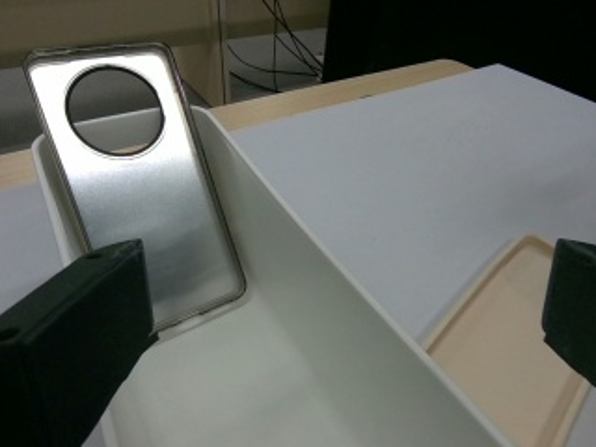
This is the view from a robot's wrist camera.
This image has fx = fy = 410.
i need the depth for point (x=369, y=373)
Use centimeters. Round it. 17
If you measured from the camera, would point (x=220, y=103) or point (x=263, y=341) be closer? point (x=263, y=341)
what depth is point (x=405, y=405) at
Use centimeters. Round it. 15
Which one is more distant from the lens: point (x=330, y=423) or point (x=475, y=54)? point (x=475, y=54)
